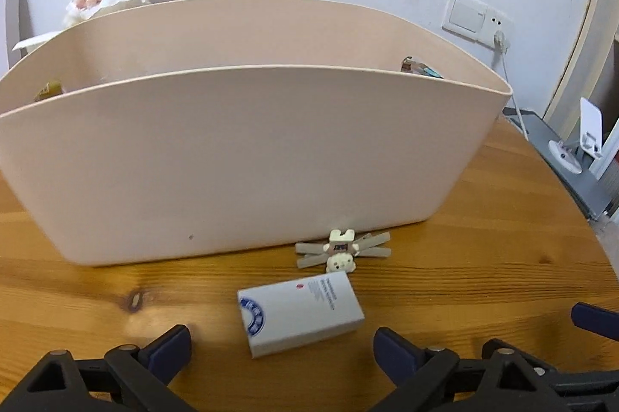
Give me the depth of the white box at [286, 315]. (in centimeters) Reply in plain English.
Close to 15.5 centimeters.
need width of the white box at [286, 315]
(in centimeters) Reply in plain English.
About 3.4 centimeters, judging by the image.
Camera distance of the beige bin at [222, 123]? (in centimeters) Reply in plain English.
It's roughly 10.7 centimeters from the lens.
